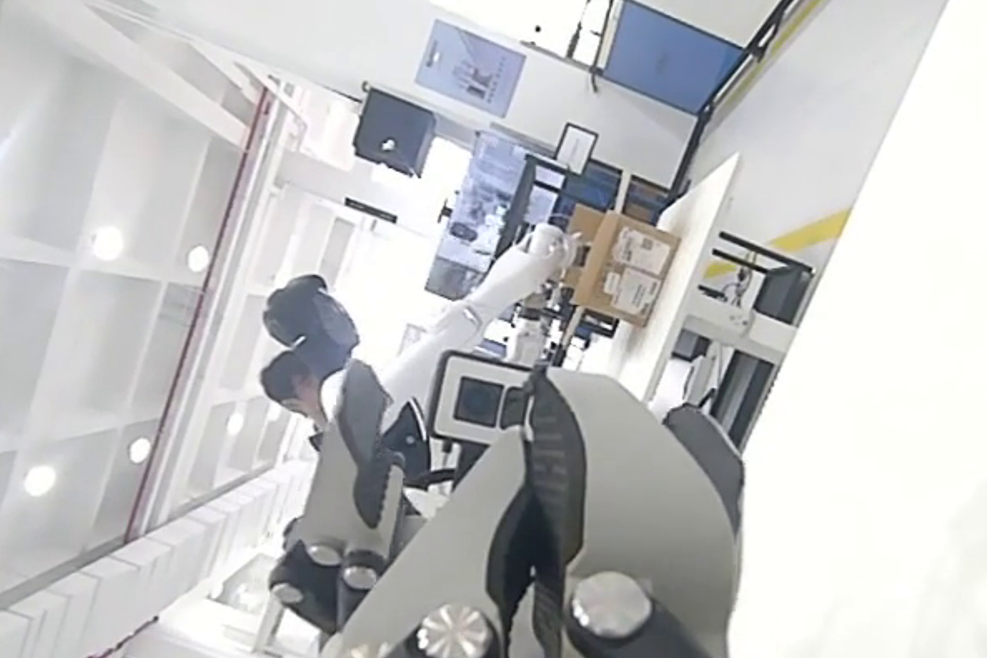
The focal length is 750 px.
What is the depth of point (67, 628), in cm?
450.6
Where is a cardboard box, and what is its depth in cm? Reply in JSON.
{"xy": [621, 267], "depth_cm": 176.6}
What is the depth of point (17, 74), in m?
3.35
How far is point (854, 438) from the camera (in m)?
0.44
